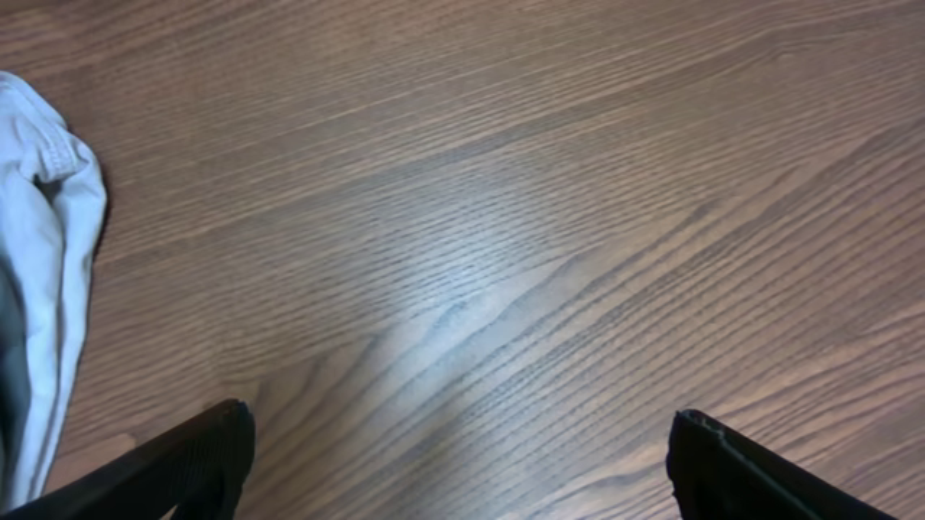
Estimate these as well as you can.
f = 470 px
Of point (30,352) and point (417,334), point (30,352) is higher.
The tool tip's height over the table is 17.5 cm.
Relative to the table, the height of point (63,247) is 2.0 cm.
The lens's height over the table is 27.4 cm.
